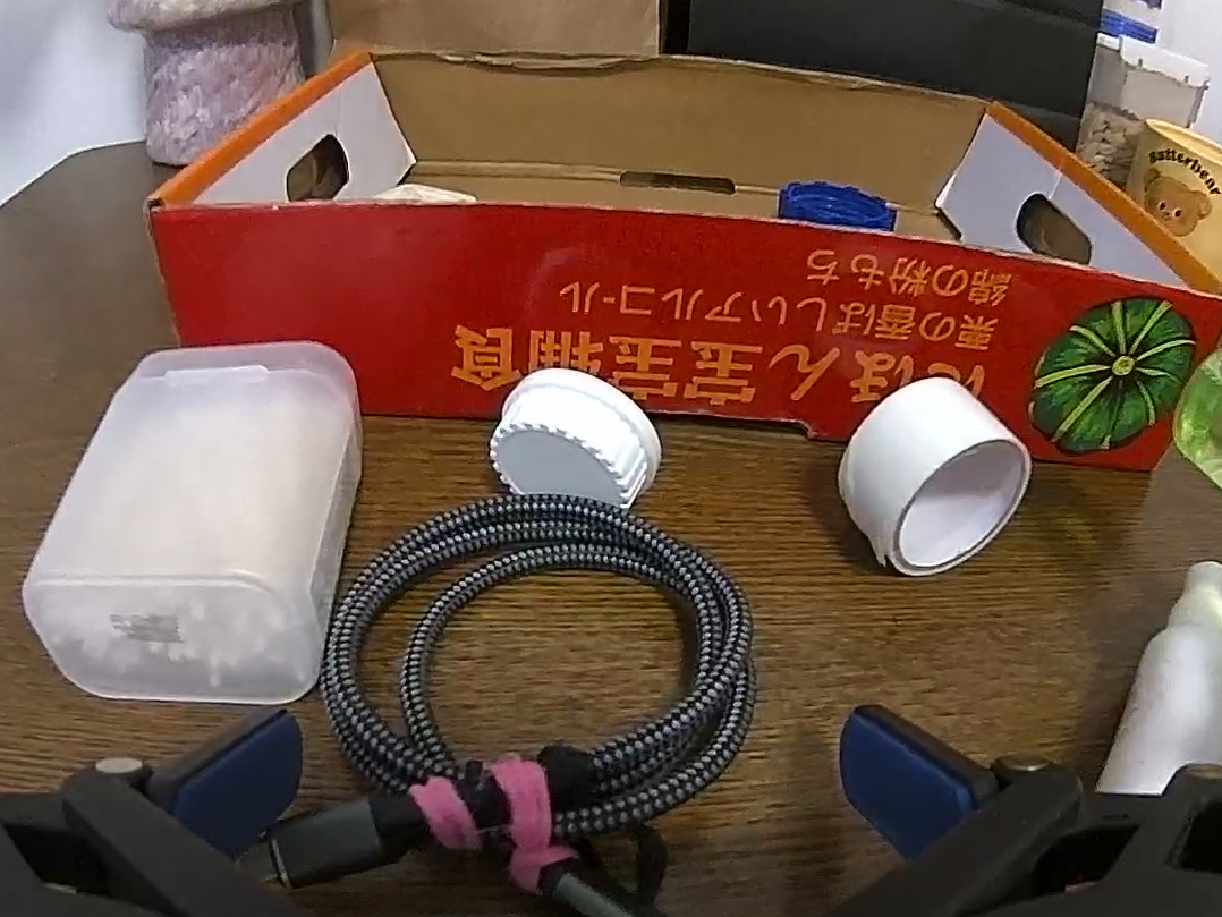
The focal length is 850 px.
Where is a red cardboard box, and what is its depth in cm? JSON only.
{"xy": [624, 247], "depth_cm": 20.6}
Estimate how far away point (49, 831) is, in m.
0.078
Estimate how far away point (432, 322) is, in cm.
22.4
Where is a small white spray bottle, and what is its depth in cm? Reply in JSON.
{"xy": [1178, 718], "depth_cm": 13.8}
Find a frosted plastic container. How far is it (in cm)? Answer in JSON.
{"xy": [183, 574], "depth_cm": 15.1}
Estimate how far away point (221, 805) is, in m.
0.107
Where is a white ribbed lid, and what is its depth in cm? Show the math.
Location: (567, 436)
Opposite edges: (498, 425), (659, 446)
Span in the image = √((659 - 498)² + (446 - 425)²) = 162 px
True span ≈ 3.8 cm
Distance from the camera = focal length · true span / span in the image = 850 · 3.8 / 162 = 19.9 cm
